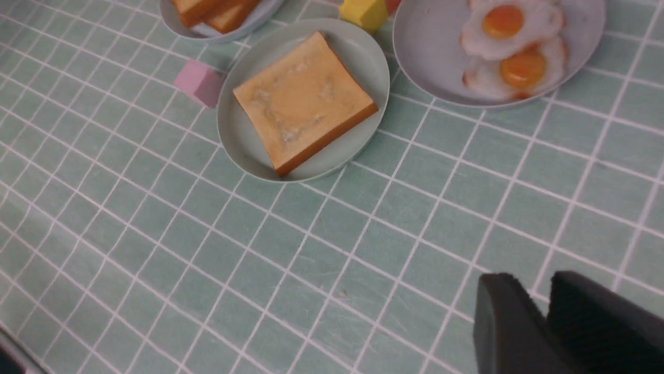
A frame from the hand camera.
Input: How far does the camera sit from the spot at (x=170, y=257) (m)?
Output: Somewhere near 0.488 m.
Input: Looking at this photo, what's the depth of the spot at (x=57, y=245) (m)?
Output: Roughly 0.546 m.
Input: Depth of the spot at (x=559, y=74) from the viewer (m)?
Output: The depth is 0.416 m.
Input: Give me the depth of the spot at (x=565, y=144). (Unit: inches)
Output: About 15.8 in.
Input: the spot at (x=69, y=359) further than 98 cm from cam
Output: No
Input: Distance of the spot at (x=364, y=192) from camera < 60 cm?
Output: Yes
